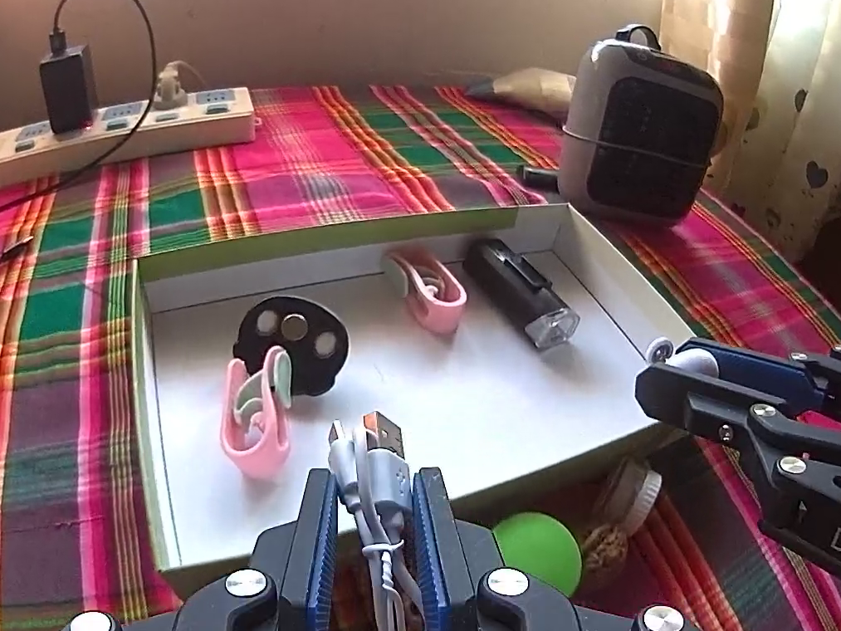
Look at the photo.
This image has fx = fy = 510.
**If the gripper is at the image centre, which way, left or right, must it move in the image to get away from the white tray at (589, 421)?
[A] right [B] left**
B

**To drag the black torch away from the black disc, should I pull it leftward in the picture?
[A] yes [B] no**
B

**Hooking the white tray at (589, 421) and towing it leftward across the picture would take it which way, toward the centre or away from the centre?
[A] toward the centre [B] away from the centre**
A

